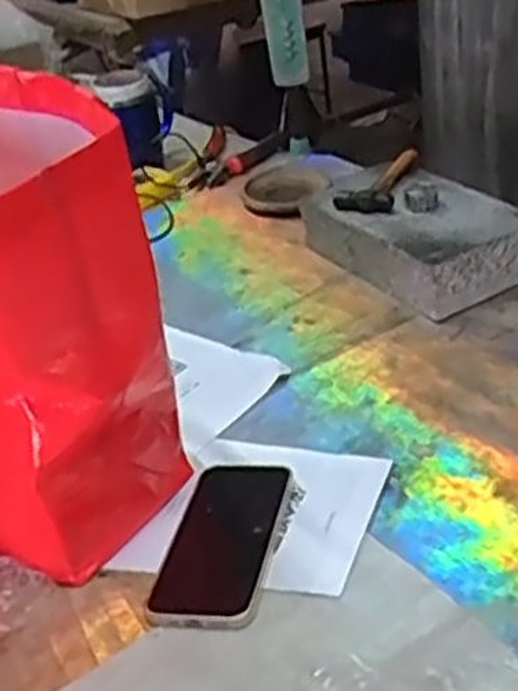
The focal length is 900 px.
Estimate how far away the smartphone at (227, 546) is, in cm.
63.7
